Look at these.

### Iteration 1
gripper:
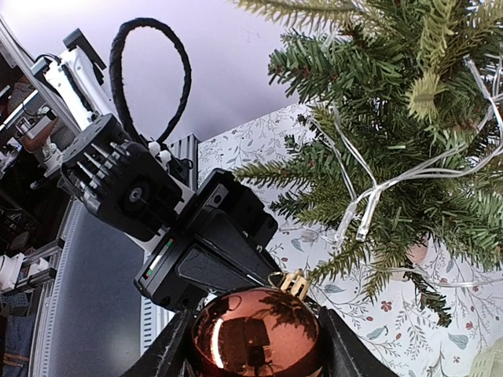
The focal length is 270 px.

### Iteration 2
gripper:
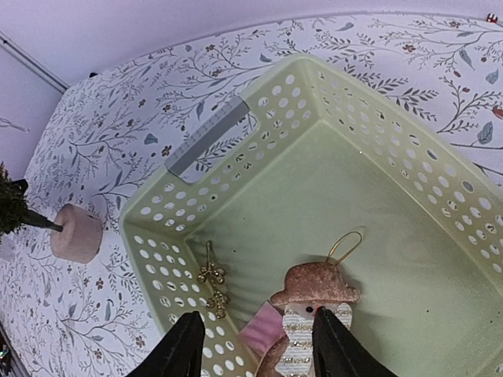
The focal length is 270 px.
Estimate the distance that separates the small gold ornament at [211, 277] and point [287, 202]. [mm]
96
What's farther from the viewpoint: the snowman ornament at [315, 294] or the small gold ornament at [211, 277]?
small gold ornament
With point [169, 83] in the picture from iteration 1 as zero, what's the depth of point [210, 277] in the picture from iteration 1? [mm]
-535
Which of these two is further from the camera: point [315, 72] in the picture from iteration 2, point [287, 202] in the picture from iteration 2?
point [287, 202] in the picture from iteration 2
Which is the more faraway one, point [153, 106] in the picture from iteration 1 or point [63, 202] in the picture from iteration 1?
point [63, 202] in the picture from iteration 1
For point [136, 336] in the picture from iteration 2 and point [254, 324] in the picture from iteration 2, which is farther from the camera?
point [136, 336] in the picture from iteration 2
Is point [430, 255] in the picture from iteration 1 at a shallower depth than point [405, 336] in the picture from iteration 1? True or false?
false
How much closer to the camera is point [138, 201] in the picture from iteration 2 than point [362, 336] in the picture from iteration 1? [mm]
102
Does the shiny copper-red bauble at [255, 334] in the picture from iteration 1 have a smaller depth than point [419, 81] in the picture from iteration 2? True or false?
true
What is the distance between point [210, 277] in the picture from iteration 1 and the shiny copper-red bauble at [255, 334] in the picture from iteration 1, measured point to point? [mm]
82
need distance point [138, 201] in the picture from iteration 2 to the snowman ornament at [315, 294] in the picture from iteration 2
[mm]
155
